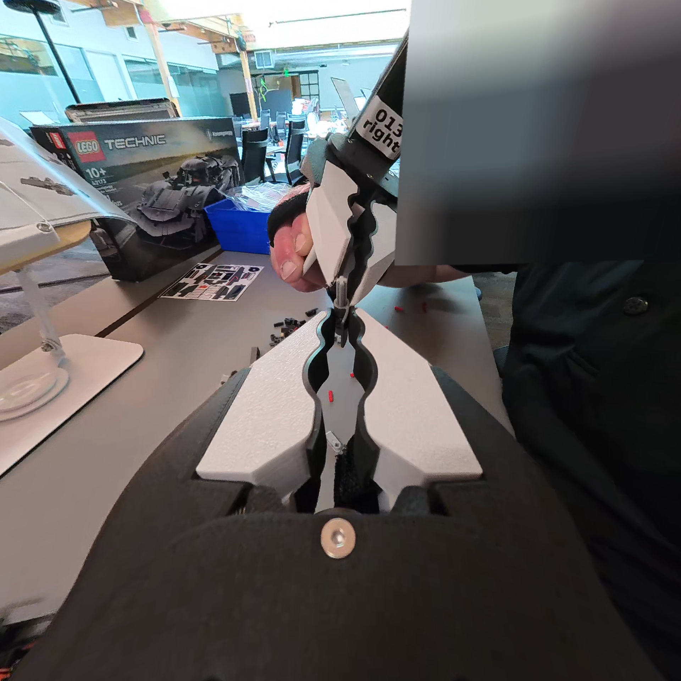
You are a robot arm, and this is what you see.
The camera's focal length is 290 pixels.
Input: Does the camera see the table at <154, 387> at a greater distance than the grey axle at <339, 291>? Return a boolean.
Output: true
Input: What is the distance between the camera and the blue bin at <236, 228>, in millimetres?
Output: approximately 657 mm
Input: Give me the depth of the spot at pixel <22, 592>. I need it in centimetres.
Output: approximately 20.7 cm
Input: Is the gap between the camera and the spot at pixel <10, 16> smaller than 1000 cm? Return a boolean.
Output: true
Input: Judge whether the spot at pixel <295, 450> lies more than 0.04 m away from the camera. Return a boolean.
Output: true
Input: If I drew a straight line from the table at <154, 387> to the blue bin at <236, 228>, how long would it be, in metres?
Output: approximately 0.433 m
